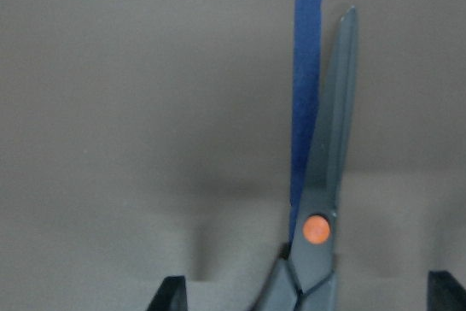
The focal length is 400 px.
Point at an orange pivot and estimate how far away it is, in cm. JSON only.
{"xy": [315, 229], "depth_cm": 14.4}
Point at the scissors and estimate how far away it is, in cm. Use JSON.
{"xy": [329, 146], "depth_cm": 14.5}
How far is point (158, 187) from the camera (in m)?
0.15
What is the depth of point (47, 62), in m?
0.15
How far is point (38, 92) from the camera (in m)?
0.15
